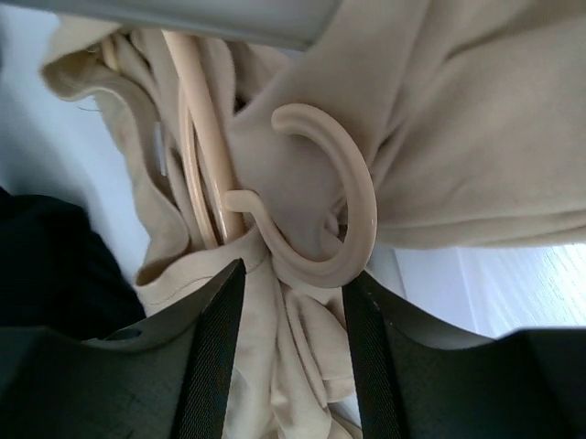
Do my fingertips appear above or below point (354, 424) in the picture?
above
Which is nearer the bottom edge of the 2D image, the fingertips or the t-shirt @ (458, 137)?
the fingertips
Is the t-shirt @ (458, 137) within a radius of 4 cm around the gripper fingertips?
no
